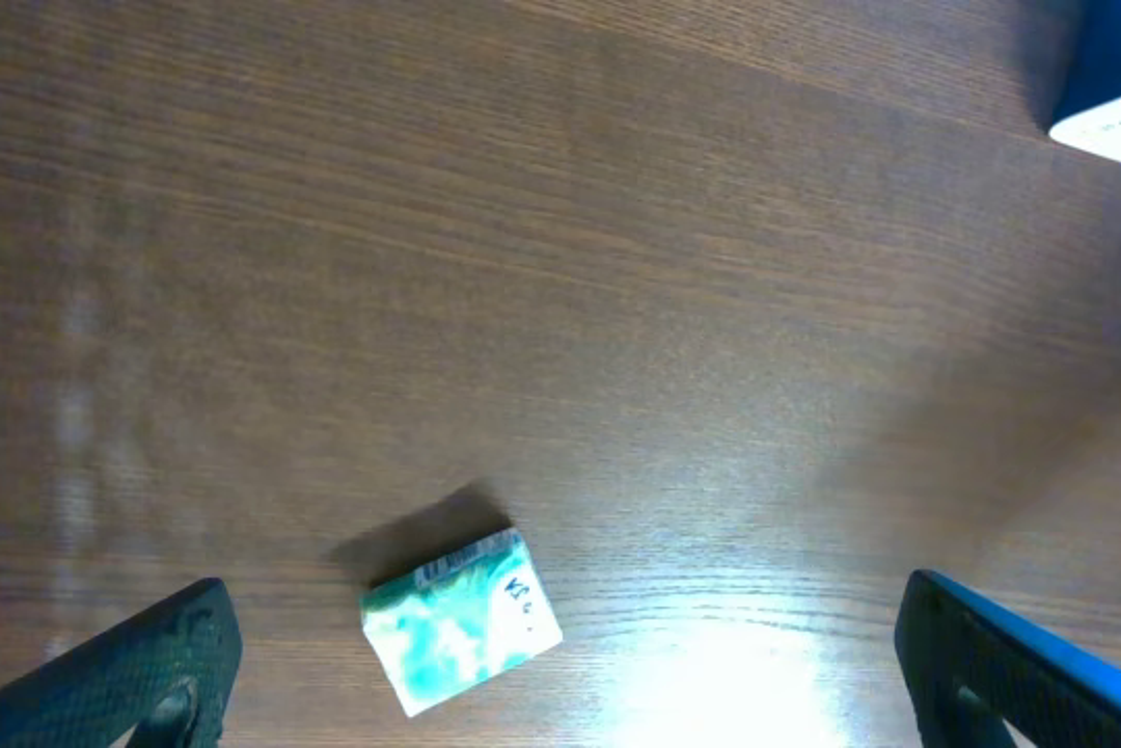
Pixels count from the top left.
1. What would you say the width of the green tissue pack is? Report lengths in centimetres. Roughly is fine.
The breadth of the green tissue pack is about 7 cm.
2. Camera-to-green tissue pack range? Report lengths in centimetres. Roughly is fine.
From where the picture was taken, the green tissue pack is about 28 cm away.
